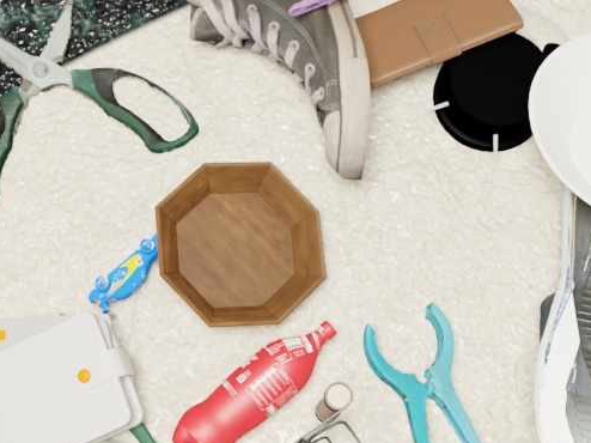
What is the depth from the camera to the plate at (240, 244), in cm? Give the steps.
Edge pixels: (159, 244), (323, 244)
Actual size parallel to the image plane ≈ 12.1 cm
Size in pixels = 323 - 159 = 164 px
Focal length ≈ 1100 px
Distance from the camera = focal length · actual size / size in pixels = 1100 · 12.1 / 164 = 81.2 cm
